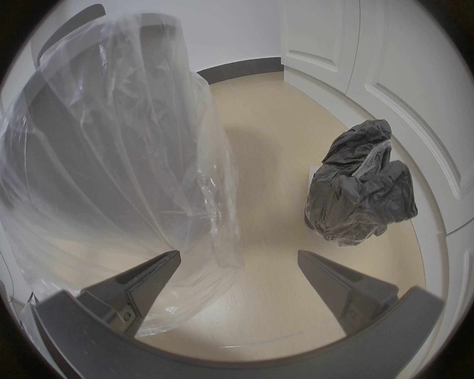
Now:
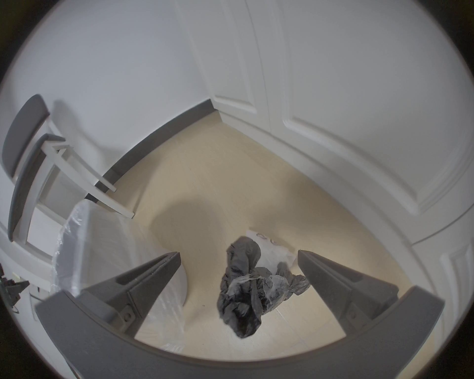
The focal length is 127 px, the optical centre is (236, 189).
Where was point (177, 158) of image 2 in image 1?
[230, 96]
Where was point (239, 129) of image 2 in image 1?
[303, 89]
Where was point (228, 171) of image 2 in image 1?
[290, 116]
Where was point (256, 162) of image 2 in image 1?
[319, 119]
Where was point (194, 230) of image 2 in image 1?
[241, 154]
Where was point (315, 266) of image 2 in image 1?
on the gripper
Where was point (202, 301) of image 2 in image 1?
[230, 236]
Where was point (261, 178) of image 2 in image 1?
[324, 132]
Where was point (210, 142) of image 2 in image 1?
[270, 92]
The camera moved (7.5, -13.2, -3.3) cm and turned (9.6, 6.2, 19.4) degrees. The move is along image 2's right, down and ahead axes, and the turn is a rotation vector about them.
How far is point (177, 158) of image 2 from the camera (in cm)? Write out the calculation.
In image 1: (230, 96)
Lens distortion: too large to triangulate
Estimated depth ≈ 54.3 cm
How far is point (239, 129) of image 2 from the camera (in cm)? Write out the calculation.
In image 1: (303, 89)
Lens distortion: too large to triangulate
Estimated depth ≈ 51.6 cm
